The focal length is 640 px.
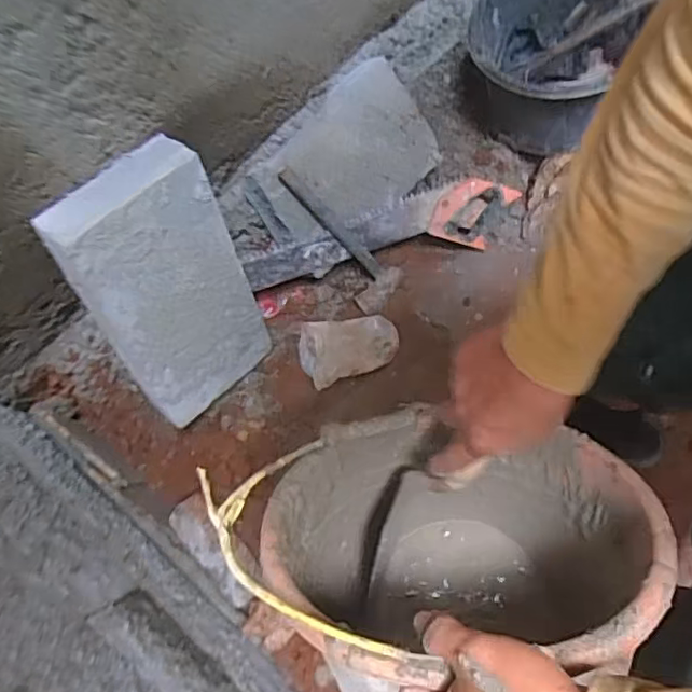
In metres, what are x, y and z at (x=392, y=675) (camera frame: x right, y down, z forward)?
(0.027, 0.189, 0.369)

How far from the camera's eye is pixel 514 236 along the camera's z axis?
1148 millimetres

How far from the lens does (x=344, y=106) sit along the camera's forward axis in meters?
0.998

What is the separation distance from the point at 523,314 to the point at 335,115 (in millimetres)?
696

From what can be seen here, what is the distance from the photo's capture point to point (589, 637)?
1.232 ft

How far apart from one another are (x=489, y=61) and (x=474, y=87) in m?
0.064

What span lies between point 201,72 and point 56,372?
0.511 meters

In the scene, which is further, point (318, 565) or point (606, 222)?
point (318, 565)

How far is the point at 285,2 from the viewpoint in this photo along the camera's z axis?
0.825 metres

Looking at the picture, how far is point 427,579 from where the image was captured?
60.8cm

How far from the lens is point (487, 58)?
1.073 m

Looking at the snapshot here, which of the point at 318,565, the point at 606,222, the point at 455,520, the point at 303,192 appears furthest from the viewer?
the point at 303,192

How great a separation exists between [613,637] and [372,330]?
0.701 metres

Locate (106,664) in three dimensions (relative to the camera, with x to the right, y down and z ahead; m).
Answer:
(-0.213, 0.283, 0.571)

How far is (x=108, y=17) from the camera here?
626mm

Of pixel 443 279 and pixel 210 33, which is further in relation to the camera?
pixel 443 279

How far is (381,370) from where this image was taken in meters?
1.049

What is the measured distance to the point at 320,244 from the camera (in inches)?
40.68

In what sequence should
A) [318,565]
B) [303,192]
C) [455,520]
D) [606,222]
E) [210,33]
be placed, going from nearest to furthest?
[606,222] < [318,565] < [455,520] < [210,33] < [303,192]

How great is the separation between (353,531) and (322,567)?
4.3cm

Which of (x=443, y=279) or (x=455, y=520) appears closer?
(x=455, y=520)

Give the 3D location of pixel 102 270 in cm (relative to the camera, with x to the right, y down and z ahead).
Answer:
(-28.6, -8.9, 75.6)

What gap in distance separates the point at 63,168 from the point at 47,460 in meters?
0.426
